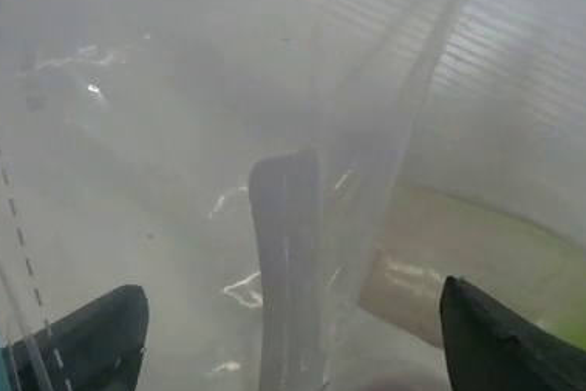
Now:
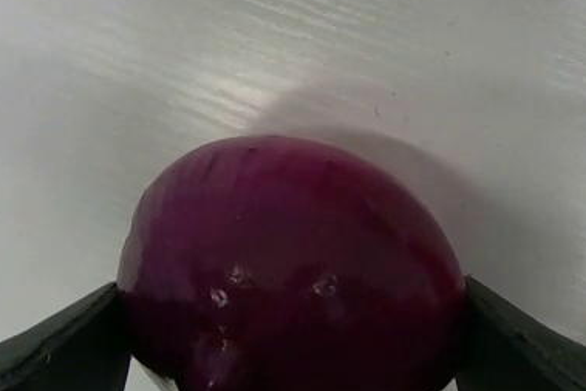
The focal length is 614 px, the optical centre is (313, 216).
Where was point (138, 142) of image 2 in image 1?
[315, 381]
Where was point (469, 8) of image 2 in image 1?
hidden
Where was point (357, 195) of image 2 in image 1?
out of view
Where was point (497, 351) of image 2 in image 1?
on the gripper
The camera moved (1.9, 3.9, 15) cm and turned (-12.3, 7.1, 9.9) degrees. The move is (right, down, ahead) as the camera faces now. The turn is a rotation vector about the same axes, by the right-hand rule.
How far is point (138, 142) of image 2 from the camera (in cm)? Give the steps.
Same point in image 1: (315, 381)
Lens distortion: small
Without the rotation = (315, 381) rotated by (12.3, -7.1, -9.9) degrees = (256, 250)
Shift in x = 256 − 138 = 118 px
Pixels from centre = 256 − 313 = -57 px
Depth = (focal length × move right − pixels from centre × move ahead) / shift = (614 × 1.9 − (-57) × 15) / 118 = (1166.6 − (-855)) / 118 = 2021.6 / 118 = 17.1 cm
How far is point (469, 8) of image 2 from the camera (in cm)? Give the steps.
Same point in image 1: hidden, so can't triangulate
Depth ≈ 13.4 cm
